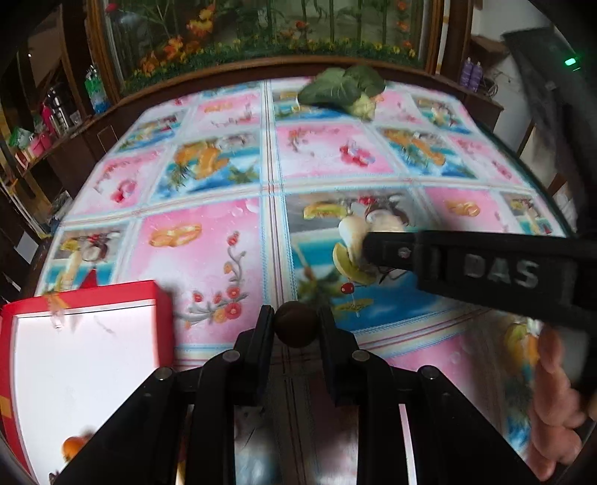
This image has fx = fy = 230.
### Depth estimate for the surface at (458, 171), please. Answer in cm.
23.5 cm.

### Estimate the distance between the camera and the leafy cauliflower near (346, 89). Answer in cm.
27.6 cm.

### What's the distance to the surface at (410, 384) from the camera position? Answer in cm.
6.3 cm.

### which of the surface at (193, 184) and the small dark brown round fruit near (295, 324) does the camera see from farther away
The surface at (193, 184).

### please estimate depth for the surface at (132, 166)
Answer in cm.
25.3 cm.

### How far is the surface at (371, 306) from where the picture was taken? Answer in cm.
14.3 cm.

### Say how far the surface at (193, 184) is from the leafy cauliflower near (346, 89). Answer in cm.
26.0 cm.

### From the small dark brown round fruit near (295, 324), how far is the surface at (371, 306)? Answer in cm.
6.1 cm.

